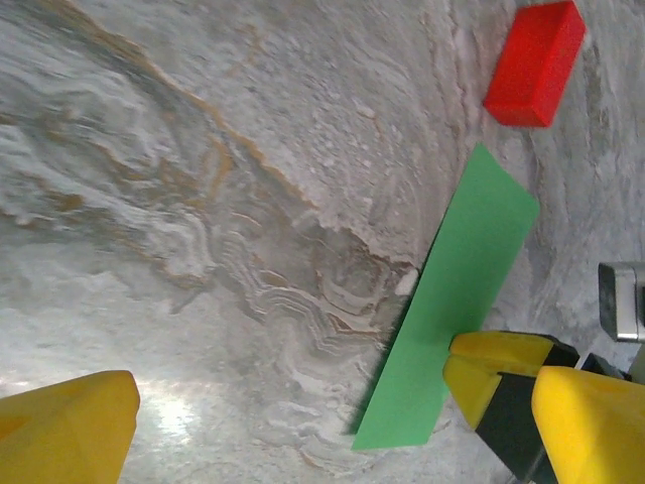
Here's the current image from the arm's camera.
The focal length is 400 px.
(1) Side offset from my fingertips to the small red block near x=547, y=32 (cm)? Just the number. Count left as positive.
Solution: -11.5
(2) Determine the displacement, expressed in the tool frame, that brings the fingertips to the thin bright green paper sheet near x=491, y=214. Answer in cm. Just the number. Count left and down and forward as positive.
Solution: (-10.8, 2.7, 18.4)
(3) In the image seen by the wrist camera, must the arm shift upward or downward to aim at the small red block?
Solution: up
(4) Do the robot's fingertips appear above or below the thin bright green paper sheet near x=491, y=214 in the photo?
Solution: below
